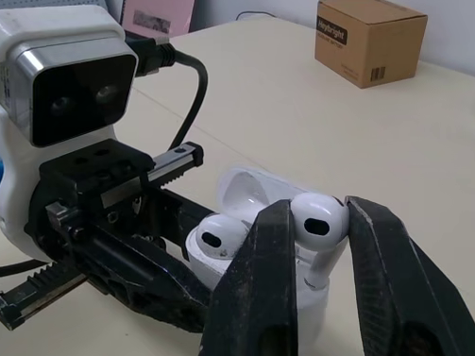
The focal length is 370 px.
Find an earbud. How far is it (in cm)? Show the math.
Position in the image: (222, 233)
Endpoints: (209, 256), (229, 217)
Apparent span = sqrt((229 - 209)^2 + (256 - 217)^2) = 44 px
Actual span: about 1.5 cm
Depth = focal length * actual span / apparent span = 370 * 1.5 / 44 = 12.6 cm
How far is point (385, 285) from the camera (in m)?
0.065
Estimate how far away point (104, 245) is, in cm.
13.4
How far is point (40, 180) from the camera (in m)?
0.145
